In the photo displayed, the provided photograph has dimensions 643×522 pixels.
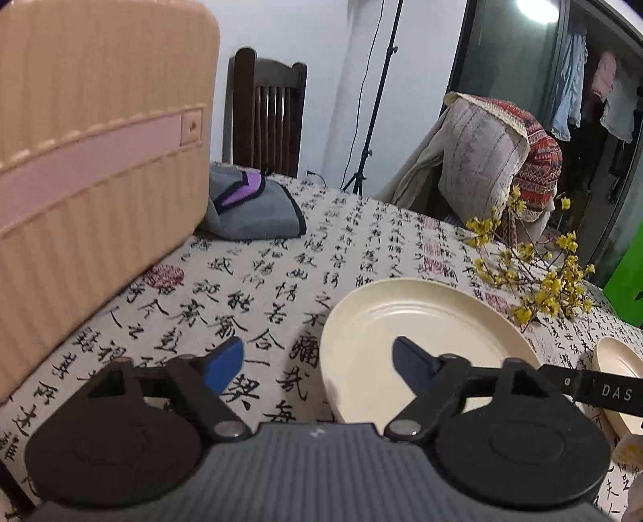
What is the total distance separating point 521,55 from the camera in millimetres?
1180

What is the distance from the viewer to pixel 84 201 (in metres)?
0.14

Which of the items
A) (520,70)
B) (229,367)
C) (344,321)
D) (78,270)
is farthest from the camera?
(520,70)

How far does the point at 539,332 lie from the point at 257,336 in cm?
32.2

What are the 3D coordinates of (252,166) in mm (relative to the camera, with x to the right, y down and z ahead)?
(-160, -245, 683)

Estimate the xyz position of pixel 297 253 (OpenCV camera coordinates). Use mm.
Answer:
(-23, -15, 322)

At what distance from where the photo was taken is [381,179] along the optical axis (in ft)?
5.29

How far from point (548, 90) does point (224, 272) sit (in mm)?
2114

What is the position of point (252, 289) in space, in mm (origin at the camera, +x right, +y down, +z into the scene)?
(-58, 20, 263)

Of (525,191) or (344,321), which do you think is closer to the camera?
(344,321)

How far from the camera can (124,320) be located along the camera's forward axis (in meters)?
0.20

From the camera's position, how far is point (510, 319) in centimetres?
29.9

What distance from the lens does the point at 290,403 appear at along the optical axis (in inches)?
7.10

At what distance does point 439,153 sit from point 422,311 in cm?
84.4

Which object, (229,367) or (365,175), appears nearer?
(229,367)

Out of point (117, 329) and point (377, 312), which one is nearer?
point (117, 329)

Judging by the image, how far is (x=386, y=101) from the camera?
135.8 cm

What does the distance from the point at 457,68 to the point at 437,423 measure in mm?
1910

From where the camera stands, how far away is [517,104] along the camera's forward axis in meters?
1.37

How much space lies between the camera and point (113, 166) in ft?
0.52

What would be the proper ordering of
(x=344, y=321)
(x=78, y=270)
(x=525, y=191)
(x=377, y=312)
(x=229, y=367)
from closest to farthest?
(x=229, y=367), (x=78, y=270), (x=344, y=321), (x=377, y=312), (x=525, y=191)

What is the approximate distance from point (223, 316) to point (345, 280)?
0.13 metres

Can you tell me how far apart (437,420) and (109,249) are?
222mm
